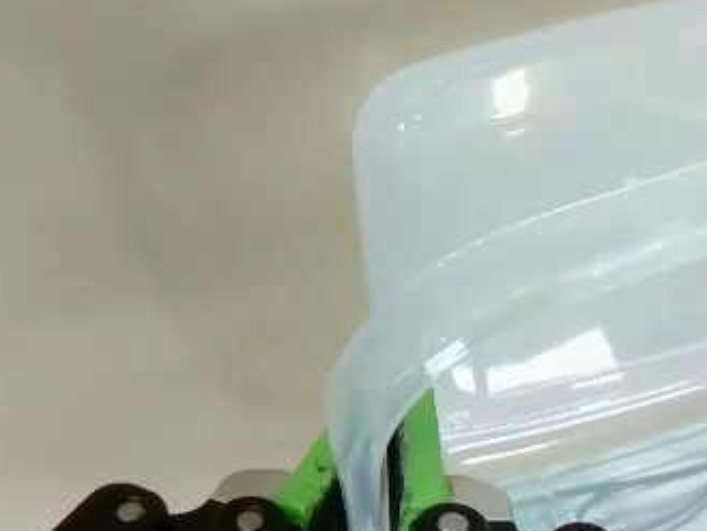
In the real scene, pixel (13, 304) and pixel (637, 153) are separated by 18.7 centimeters, point to point.
From the lens, pixel (405, 102) is about 19.7 centimeters away.
Pixel (67, 194) lies at a distance from pixel (443, 228) of about 10.4 centimeters.
Going straight from pixel (222, 368) to pixel (467, 441) covers 9.6 centimeters.
Pixel (67, 194) appears at a camera distance of 19.9 centimeters.
The nearer to the camera, of pixel (637, 153) and pixel (467, 441), is pixel (637, 153).
